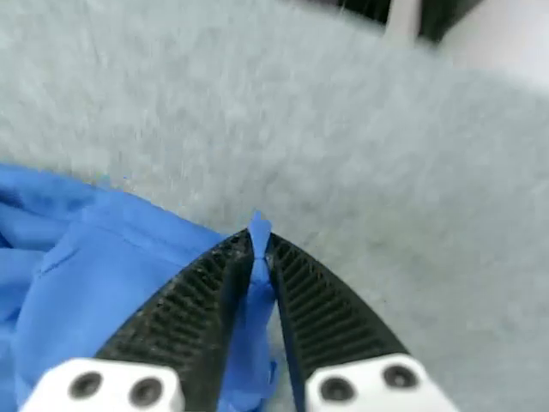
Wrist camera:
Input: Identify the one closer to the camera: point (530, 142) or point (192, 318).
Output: point (192, 318)
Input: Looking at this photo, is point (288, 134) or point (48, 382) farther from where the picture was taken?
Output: point (288, 134)
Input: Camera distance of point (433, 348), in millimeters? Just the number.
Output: 283
